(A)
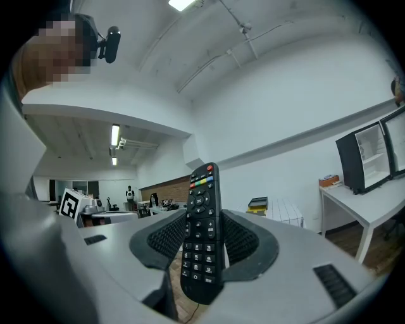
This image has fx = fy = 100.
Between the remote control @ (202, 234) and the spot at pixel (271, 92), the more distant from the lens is the spot at pixel (271, 92).
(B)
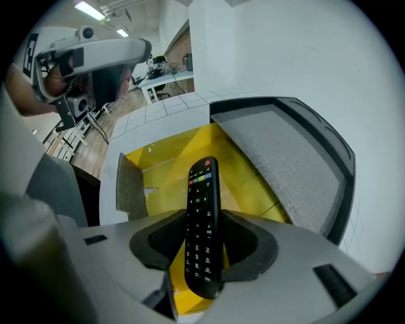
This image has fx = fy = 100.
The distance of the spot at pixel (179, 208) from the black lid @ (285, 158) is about 15.0 centimeters.
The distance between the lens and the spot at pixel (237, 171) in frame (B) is 14.9 centimeters.
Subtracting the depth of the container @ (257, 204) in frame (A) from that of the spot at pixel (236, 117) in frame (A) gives 47.1 centimeters.
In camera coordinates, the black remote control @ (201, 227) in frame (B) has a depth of 9.1 centimeters.
